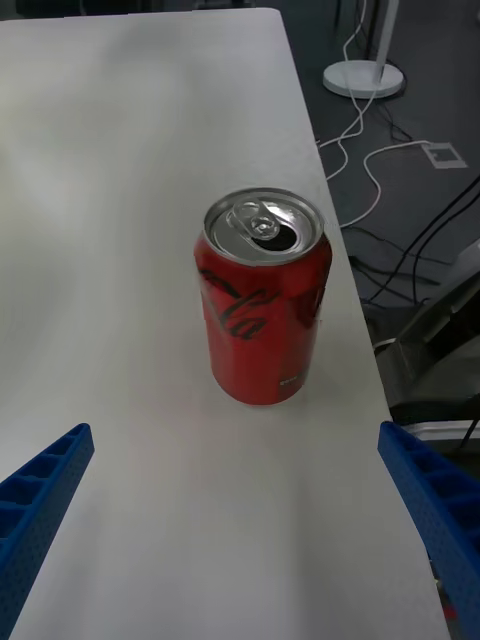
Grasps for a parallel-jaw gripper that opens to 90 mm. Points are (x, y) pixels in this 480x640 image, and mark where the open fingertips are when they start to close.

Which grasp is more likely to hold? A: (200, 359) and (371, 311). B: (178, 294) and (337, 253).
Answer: B

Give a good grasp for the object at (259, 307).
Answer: [[176, 274], [348, 275]]

